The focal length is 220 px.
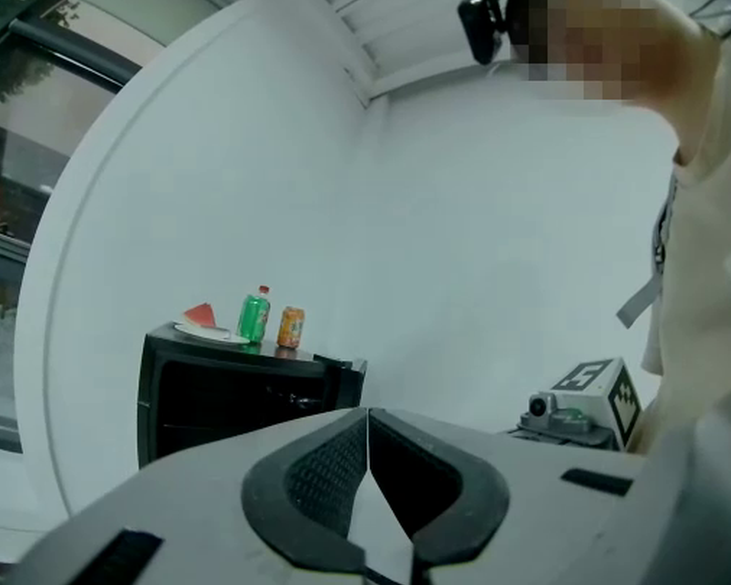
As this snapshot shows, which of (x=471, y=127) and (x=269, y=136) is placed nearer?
(x=269, y=136)

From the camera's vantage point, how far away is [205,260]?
596 millimetres

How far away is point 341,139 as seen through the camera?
111.1 cm

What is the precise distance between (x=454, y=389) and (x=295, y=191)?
98.6cm

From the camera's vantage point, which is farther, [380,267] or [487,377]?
[380,267]

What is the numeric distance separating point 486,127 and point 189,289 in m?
1.427

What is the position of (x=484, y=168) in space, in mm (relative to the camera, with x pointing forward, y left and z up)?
(819, -514, 544)

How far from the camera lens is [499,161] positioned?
0.796 metres

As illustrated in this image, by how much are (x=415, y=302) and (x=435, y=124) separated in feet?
3.345

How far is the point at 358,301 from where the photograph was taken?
919mm

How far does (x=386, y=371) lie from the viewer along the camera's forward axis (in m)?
0.769

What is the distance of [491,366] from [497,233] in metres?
0.472

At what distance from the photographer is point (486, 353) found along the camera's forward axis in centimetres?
63.2

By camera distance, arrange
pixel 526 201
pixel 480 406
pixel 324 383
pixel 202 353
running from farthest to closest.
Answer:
1. pixel 526 201
2. pixel 480 406
3. pixel 324 383
4. pixel 202 353

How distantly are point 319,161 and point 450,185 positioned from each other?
2.057 ft

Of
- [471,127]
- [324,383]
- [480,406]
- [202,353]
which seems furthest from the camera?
[471,127]

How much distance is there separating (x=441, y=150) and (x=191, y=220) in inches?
43.27

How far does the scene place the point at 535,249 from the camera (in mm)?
644

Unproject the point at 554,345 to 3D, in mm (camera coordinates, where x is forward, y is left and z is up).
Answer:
(535, -577, -155)

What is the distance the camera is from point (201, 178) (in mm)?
564

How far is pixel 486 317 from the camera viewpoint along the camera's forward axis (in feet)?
2.185

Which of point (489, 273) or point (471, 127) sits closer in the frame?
point (489, 273)

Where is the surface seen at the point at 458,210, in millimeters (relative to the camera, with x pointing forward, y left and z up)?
(824, -375, 336)
